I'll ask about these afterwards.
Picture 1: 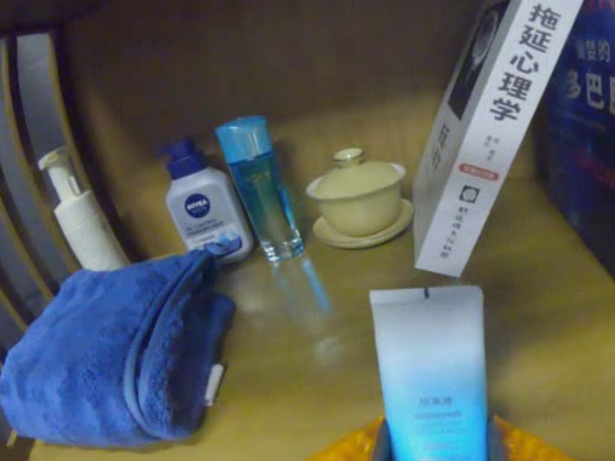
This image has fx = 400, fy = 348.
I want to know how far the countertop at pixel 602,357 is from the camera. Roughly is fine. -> It's about 6 inches away.
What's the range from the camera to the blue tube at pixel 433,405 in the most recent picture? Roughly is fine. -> The blue tube at pixel 433,405 in the most recent picture sits about 4 inches away.
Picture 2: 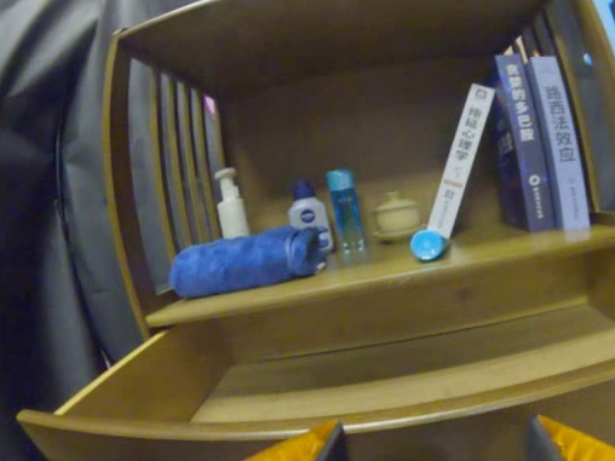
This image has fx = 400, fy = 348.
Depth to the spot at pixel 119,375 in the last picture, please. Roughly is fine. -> 12 inches.
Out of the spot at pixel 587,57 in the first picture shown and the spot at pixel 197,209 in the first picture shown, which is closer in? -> The spot at pixel 587,57 in the first picture shown is in front.
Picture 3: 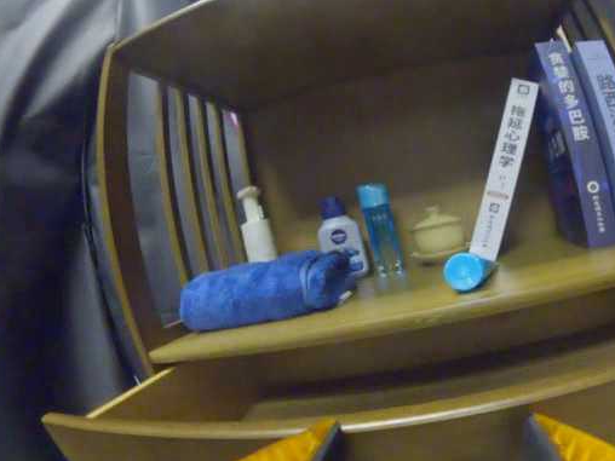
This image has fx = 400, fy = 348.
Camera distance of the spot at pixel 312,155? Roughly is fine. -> 26 inches.
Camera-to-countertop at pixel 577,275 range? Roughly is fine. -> Close to 10 inches.
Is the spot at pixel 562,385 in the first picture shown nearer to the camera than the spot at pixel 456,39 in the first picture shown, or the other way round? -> The spot at pixel 562,385 in the first picture shown is nearer the lens.
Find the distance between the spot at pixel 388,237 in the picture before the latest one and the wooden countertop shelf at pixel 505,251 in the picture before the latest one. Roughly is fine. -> Estimated: 10 inches.
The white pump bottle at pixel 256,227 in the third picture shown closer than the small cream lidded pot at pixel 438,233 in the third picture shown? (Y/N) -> N
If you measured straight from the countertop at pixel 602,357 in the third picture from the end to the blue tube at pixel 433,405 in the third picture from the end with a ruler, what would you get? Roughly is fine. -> I'd say 5 inches.
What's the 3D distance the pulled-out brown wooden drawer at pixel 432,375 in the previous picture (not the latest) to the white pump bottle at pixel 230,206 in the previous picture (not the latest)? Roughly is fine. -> It's about 17 inches.
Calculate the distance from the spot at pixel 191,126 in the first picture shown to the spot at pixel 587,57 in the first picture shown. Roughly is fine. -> Just about 14 inches.
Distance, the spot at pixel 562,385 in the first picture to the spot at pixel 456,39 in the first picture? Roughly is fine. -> Around 14 inches, point to point.
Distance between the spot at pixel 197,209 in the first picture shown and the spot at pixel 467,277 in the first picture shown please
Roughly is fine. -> Roughly 9 inches in a straight line.
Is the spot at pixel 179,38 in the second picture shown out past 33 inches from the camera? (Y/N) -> N
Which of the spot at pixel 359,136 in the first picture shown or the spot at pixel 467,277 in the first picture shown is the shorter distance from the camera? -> The nearer one is the spot at pixel 467,277 in the first picture shown.
